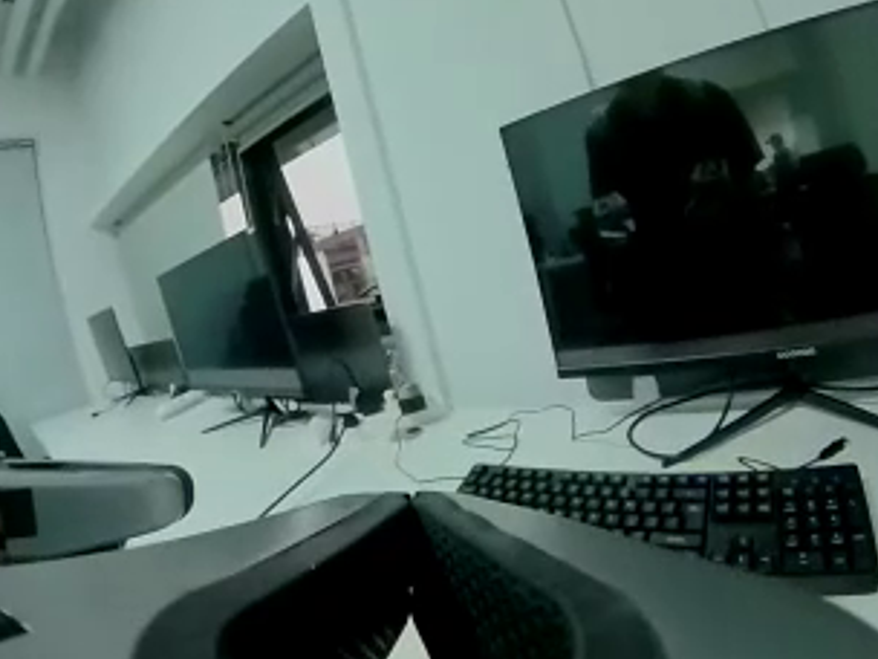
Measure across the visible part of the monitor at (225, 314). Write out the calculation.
True size: about 35.9 cm
Endpoints: (205, 253), (251, 393)
Apparent size = sqrt((251 - 205)^2 + (393 - 253)^2) = 147 px
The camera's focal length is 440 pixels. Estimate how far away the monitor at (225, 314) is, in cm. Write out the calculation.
Distance from the camera = focal length * true size / apparent size = 440 * 35.9 / 147 = 107.5 cm
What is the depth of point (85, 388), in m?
2.235
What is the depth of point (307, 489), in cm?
67.8
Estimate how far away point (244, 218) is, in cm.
169.6
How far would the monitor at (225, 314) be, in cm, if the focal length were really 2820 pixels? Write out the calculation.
Distance from the camera = focal length * true size / apparent size = 2820 * 35.9 / 147 = 688.7 cm
